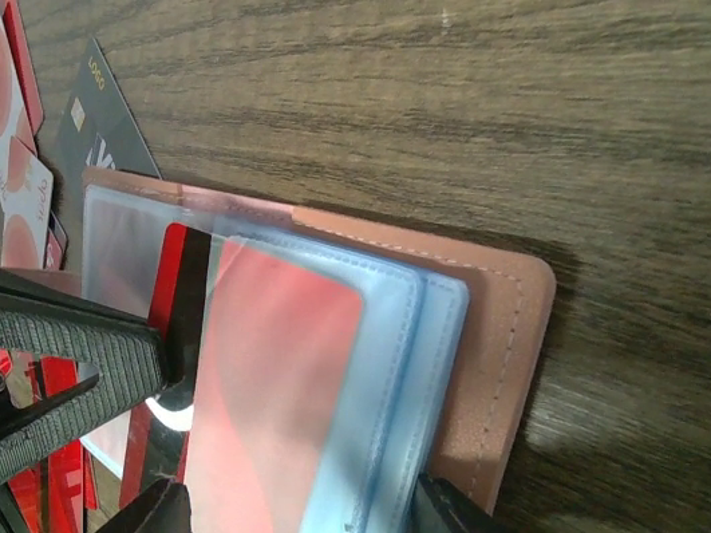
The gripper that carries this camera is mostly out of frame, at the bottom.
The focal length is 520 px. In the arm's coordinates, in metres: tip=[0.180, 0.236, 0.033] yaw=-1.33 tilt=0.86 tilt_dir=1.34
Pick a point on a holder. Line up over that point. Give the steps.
Holder: pixel (496, 348)
Where the gripper would land: (344, 491)
Error right in the image ≈ 0.027 m
Error up in the image ≈ 0.030 m
Image right, in the arm's axes = (cos(yaw), sin(yaw)) = (cos(-1.33), sin(-1.33)) = (0.238, -0.971)
Image up, in the arm's axes = (-sin(yaw), cos(yaw)) = (0.971, 0.238)
Move = error right × image right + error up × image up = 0.027 × (0.238, -0.971) + 0.030 × (0.971, 0.238) = (0.036, -0.019) m
New position = tip + move = (0.180, 0.236) + (0.036, -0.019) = (0.216, 0.217) m
Length of the move = √(0.036² + (-0.019)²) = 0.041 m
Lined up to begin with (within 0.02 m)? 0.041 ≥ 0.02, so no
